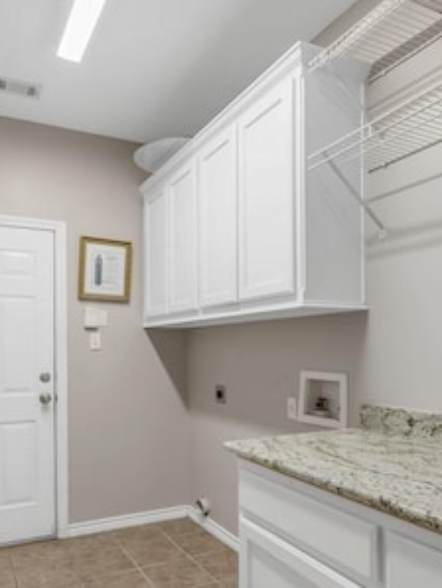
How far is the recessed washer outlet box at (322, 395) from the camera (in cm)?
219.5
